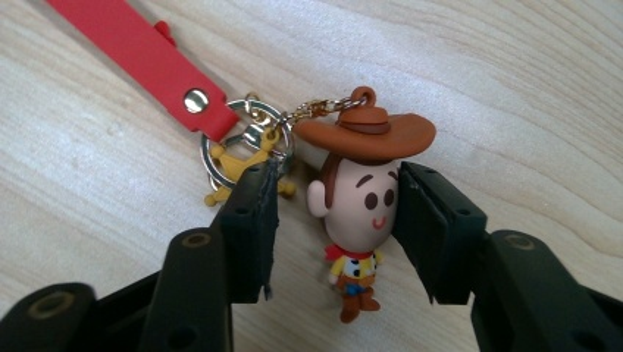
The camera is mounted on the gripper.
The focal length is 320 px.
Work out how far the flat red strap at (138, 50) is from the camera's viewpoint. Use centimetres. Answer: 9.9 centimeters or so.
depth from camera for the point at (365, 323)
Use centimetres. Answer: Depth: 11.9 centimeters.
Determine whether the point at (472, 219) is located at a distance greater than 3.2 centimeters from the camera. Answer: yes
The point at (81, 134) — depth? Use centimetres. Answer: Depth: 10.6 centimeters.
Would you say the point at (37, 145) or the point at (407, 140) is farther from the camera? Answer: The more distant is the point at (37, 145).
Find the difference in distance from the camera, the point at (318, 88) versus the point at (369, 242). Use centimetres. Answer: The point at (318, 88) is farther by 2.2 centimeters.
